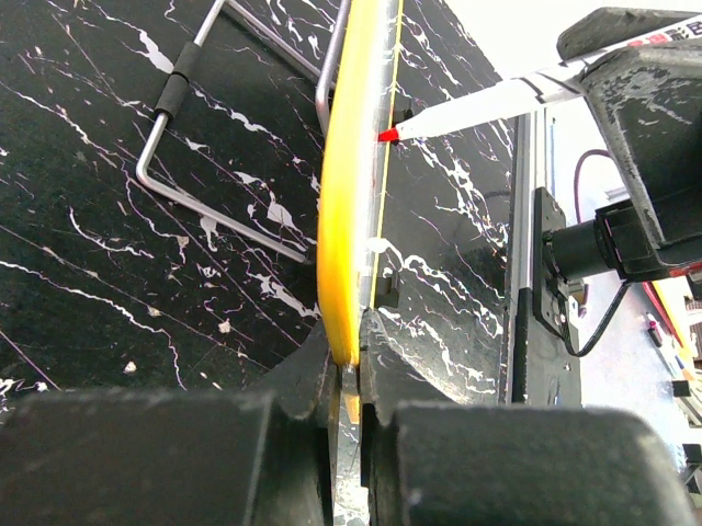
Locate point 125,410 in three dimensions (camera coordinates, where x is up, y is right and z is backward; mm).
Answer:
(-11, -18, -33)

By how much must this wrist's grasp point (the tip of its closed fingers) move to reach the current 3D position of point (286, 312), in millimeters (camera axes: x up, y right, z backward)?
(-8, -36, -101)

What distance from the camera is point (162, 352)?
0.198 metres

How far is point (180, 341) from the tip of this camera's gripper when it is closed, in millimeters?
100

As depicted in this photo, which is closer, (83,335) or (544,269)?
(83,335)

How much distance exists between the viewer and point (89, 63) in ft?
0.689

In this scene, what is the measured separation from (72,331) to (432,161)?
1.066 ft

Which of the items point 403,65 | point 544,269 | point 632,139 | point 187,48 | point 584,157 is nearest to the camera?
point 632,139

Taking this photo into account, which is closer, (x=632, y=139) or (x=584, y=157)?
(x=632, y=139)

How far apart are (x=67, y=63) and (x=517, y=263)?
43.4 centimetres

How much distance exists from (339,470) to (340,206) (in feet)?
0.733

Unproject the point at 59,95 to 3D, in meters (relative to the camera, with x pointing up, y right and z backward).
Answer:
(0.080, -0.136, -0.197)

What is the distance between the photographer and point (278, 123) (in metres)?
0.285

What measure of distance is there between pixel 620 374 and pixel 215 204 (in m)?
0.605

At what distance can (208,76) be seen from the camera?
25.7cm

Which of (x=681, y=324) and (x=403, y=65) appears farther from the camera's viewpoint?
(x=681, y=324)

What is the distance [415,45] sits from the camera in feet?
1.456

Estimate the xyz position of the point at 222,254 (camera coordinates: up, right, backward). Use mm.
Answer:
(7, -71, -232)

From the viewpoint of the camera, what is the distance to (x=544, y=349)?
0.453 metres

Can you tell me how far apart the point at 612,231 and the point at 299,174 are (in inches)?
13.87

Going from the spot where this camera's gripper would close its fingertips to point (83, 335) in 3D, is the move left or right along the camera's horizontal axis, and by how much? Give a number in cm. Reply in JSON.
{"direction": "left", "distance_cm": 11.1}

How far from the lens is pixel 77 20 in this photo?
212 mm

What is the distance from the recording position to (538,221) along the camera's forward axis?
1.705 feet

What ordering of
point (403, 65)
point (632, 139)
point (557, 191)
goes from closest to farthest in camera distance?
point (632, 139), point (403, 65), point (557, 191)

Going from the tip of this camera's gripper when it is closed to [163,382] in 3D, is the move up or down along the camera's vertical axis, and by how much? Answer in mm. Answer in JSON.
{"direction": "down", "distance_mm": 34}

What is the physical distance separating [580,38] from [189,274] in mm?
189

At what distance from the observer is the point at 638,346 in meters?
0.686
